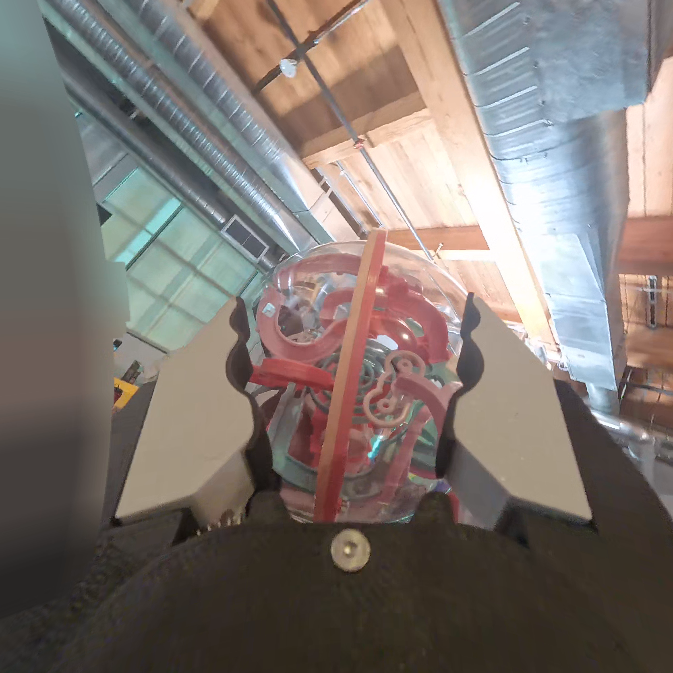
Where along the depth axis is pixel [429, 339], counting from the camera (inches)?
About 5.5in.

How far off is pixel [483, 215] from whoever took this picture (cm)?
About 200.2cm.

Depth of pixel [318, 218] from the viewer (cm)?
About 318.4cm.

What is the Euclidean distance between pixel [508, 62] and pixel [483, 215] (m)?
About 1.091m.

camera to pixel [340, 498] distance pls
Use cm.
About 12.7cm.

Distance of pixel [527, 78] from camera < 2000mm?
Yes.

